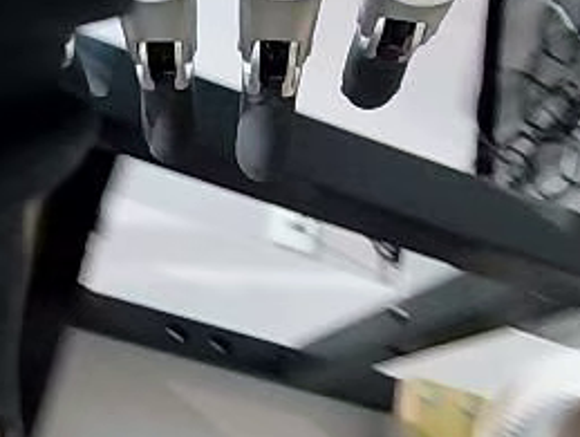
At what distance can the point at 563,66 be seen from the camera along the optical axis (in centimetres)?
119.6

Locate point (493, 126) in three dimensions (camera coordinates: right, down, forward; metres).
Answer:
(0.382, -0.175, 1.325)

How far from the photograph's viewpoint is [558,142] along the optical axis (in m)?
1.147

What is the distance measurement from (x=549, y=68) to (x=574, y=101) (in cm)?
11.2

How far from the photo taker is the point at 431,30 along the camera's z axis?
0.461 feet

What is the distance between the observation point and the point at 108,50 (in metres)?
0.217

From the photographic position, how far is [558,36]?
1.235 metres

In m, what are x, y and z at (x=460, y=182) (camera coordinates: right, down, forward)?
(0.059, -0.013, 0.247)

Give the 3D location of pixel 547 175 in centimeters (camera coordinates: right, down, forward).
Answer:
(41.3, -7.0, 114.4)

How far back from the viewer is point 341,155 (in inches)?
9.09

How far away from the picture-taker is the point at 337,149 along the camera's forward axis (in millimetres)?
231

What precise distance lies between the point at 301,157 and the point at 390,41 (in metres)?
0.082

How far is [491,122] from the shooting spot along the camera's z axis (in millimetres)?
1340

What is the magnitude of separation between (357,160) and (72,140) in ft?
0.578

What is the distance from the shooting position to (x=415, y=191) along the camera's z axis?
0.238m
